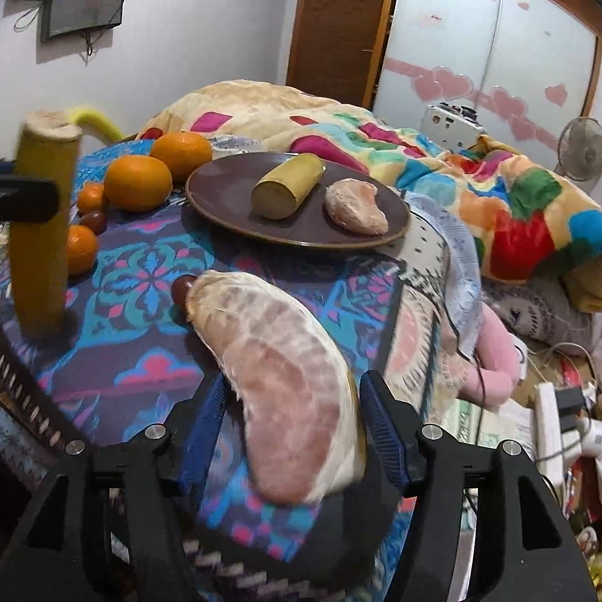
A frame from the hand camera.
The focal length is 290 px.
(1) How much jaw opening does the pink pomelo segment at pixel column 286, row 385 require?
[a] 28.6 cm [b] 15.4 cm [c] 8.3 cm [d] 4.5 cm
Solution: [d]
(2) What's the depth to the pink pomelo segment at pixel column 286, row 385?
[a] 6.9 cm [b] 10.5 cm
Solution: [b]
